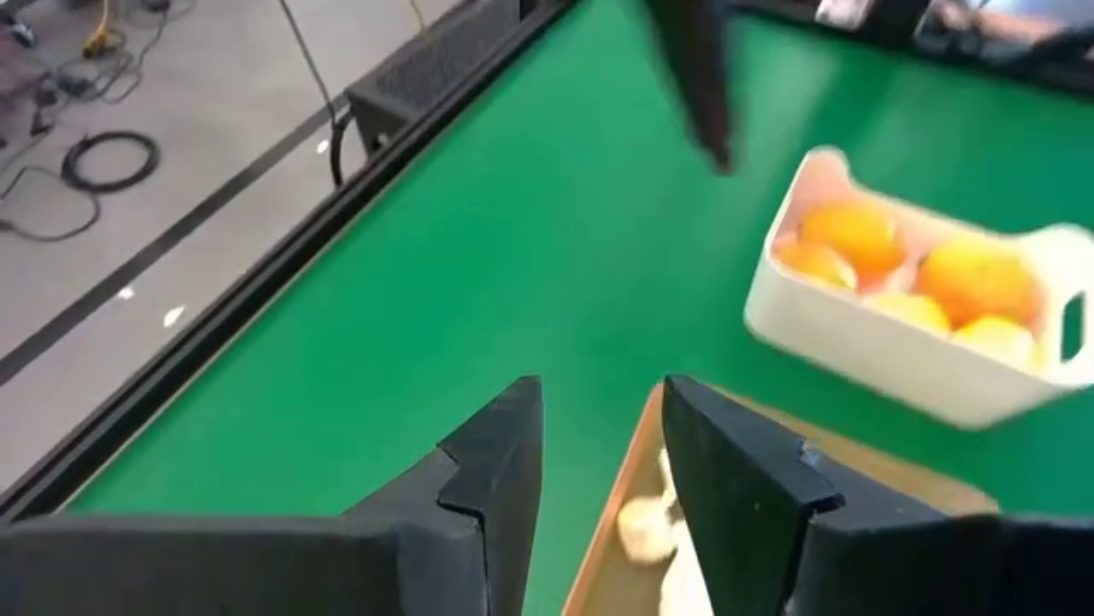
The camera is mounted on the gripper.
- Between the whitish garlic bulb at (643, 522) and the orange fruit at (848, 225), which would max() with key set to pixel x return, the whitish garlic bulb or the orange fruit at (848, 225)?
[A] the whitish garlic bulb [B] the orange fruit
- [B]
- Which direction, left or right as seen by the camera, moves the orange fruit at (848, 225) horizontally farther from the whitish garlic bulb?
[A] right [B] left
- [A]
